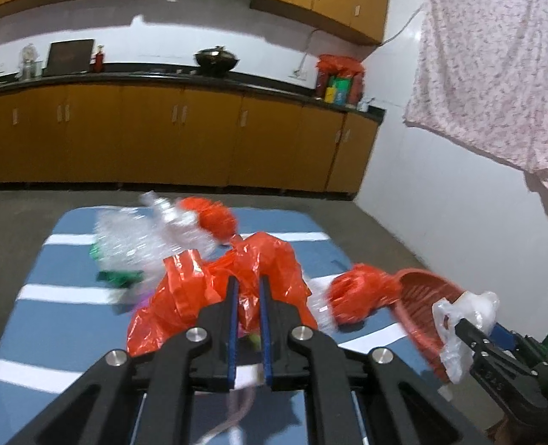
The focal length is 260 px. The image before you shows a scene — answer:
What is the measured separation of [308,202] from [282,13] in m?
1.60

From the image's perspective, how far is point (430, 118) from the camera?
1.45m

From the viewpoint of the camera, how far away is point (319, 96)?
6.821 feet

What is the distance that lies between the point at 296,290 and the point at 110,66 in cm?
218.2

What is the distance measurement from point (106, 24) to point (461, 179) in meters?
2.72

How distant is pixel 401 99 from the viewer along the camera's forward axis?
5.580 ft

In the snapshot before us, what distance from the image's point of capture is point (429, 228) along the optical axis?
5.066 ft

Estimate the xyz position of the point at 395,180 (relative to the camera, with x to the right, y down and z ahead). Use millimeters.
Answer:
(933, -313, 1831)

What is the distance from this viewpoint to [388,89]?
5.936 feet

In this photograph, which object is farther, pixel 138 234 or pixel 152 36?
pixel 152 36

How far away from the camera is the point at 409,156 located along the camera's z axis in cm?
168.6

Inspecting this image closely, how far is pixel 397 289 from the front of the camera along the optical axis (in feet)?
1.26

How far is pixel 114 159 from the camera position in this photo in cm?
138.5

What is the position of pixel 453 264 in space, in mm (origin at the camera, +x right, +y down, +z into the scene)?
(1144, 262, 1349)

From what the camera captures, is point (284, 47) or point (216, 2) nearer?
point (216, 2)

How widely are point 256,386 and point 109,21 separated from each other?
7.644 feet

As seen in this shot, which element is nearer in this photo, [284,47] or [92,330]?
[92,330]

